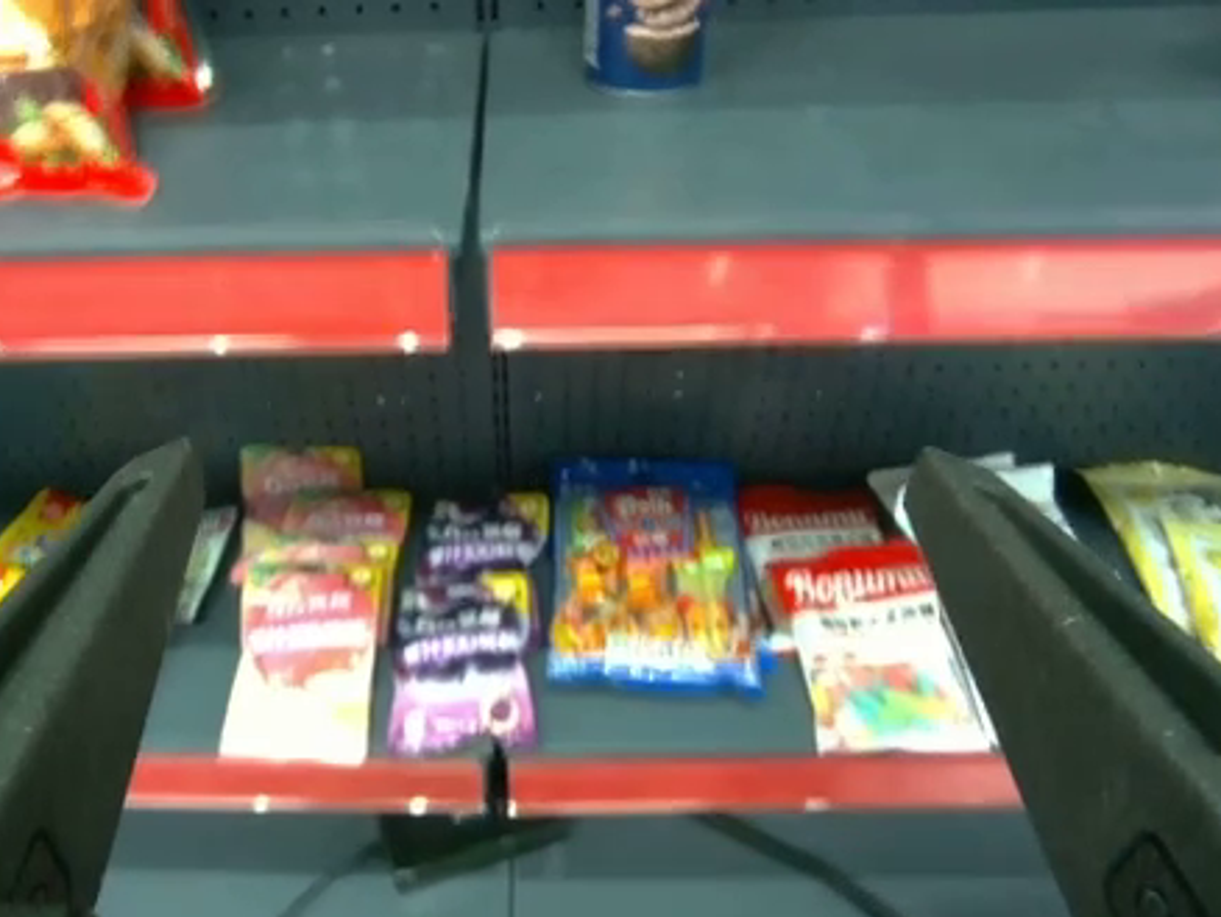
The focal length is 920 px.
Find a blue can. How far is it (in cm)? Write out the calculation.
Position in the image: (639, 59)
Endpoints: (584, 45), (703, 45)
Apparent span = 703 - 584 = 119 px
Actual span ≈ 6.4 cm
Depth = focal length * actual span / apparent span = 920 * 6.4 / 119 = 49.5 cm
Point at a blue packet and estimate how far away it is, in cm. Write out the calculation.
Position in the image: (650, 625)
Endpoints: (560, 571), (746, 579)
Apparent span = sqrt((746 - 560)^2 + (579 - 571)^2) = 186 px
Actual span ≈ 14.8 cm
Depth = focal length * actual span / apparent span = 920 * 14.8 / 186 = 73.2 cm
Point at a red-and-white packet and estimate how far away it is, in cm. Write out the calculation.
Position in the image: (893, 692)
Endpoints: (848, 547), (908, 750)
Apparent span = sqrt((908 - 848)^2 + (750 - 547)^2) = 212 px
Actual span ≈ 16.5 cm
Depth = focal length * actual span / apparent span = 920 * 16.5 / 212 = 71.6 cm
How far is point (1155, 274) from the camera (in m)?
0.375
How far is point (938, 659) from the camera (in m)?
0.679
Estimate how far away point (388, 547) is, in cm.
77.9
